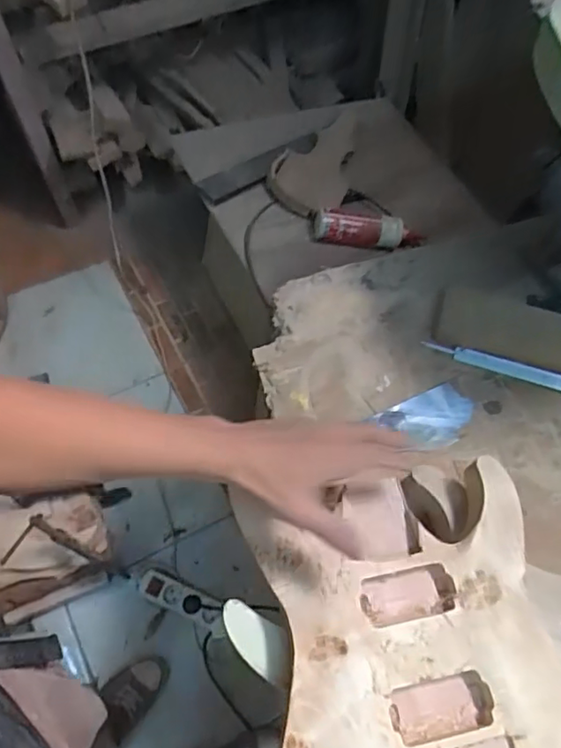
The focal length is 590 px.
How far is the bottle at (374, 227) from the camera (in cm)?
124.8
